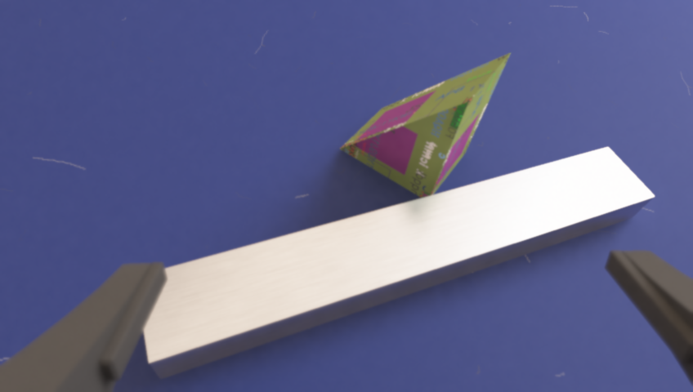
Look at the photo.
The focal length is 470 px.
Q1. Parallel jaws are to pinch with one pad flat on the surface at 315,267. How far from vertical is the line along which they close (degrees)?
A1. 0 degrees.

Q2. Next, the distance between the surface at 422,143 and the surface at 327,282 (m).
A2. 0.077 m.

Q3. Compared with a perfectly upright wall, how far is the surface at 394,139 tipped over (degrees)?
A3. 0 degrees.

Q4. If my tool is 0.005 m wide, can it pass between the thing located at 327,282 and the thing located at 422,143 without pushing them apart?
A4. Yes.

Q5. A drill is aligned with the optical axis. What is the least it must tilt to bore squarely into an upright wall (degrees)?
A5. 52 degrees.

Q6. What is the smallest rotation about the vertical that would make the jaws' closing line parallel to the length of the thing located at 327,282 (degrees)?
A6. 20 degrees.

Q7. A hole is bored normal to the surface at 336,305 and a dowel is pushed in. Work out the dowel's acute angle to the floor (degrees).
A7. 1 degree.

